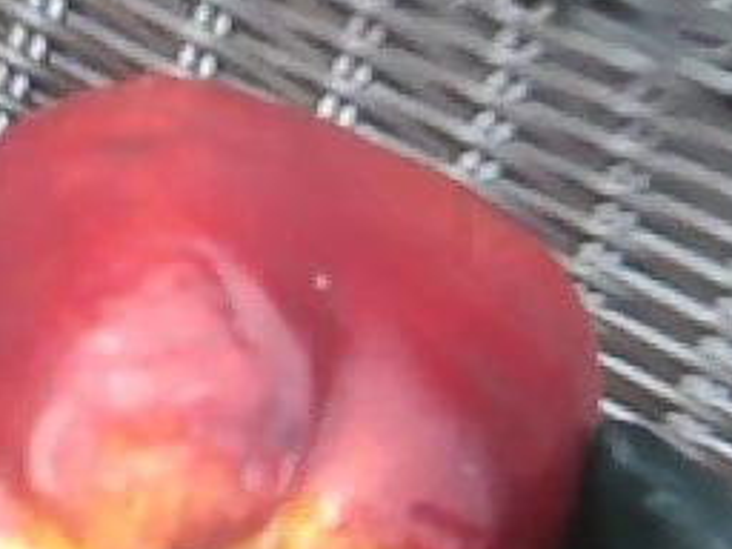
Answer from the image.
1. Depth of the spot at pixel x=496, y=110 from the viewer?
18.2 cm
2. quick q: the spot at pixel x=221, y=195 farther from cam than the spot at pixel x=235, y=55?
No
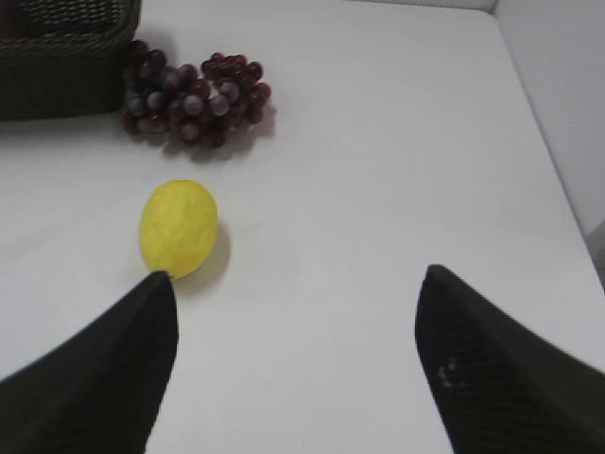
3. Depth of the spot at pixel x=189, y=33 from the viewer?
53.2 cm
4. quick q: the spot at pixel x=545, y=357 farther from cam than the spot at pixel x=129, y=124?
No
